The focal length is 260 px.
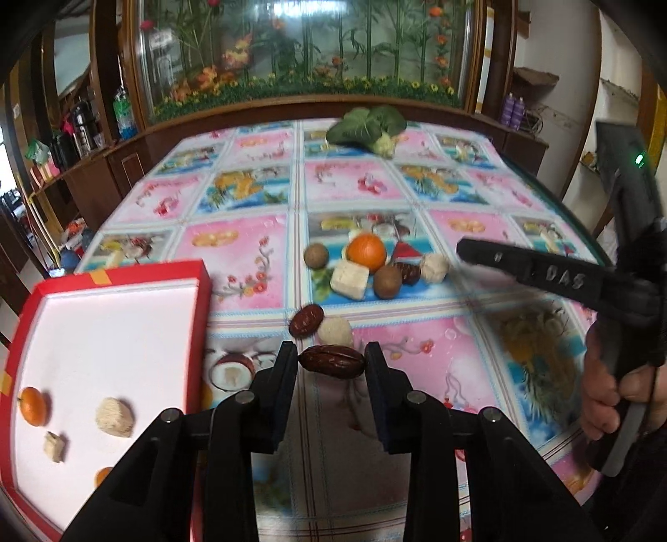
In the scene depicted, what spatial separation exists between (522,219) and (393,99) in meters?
1.099

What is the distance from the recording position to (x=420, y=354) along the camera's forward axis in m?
0.171

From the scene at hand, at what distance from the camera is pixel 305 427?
138mm

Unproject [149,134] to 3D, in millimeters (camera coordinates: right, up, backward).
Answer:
(-951, 774, -924)

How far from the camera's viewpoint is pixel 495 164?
17.84 inches

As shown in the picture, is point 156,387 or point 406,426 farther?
point 156,387

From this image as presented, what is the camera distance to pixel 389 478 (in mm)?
115

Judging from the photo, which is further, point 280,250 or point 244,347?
point 280,250

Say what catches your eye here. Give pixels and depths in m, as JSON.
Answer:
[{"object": "pale ball", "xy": [334, 330], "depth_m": 0.168}, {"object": "red box", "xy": [200, 317], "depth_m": 0.169}, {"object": "beige block", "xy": [350, 278], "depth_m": 0.191}, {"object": "dark red date", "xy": [332, 362], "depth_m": 0.114}]

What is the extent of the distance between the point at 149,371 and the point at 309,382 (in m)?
0.120

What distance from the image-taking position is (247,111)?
3.211ft

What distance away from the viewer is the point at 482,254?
148mm

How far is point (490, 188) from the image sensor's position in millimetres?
359

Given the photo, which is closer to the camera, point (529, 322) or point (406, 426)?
point (406, 426)

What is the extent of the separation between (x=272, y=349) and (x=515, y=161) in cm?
67.9

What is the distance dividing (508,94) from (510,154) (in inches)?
15.02

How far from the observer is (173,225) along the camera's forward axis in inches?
10.74

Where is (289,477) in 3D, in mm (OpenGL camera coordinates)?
(-24, -112, -116)
